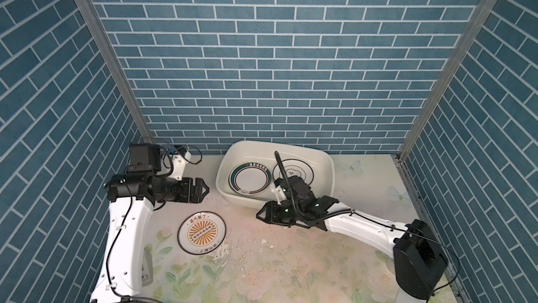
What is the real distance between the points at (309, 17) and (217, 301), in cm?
94.6
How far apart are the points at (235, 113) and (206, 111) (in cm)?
12.4
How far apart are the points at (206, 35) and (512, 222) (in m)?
1.068
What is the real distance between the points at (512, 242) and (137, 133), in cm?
135.2
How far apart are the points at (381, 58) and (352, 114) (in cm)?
24.4
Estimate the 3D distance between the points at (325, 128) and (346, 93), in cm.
18.0
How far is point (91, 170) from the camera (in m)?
0.810
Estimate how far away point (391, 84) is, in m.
0.989
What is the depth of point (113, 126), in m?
0.932
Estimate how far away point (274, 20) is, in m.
0.816
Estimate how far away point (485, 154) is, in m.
0.795
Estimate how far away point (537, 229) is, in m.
0.636
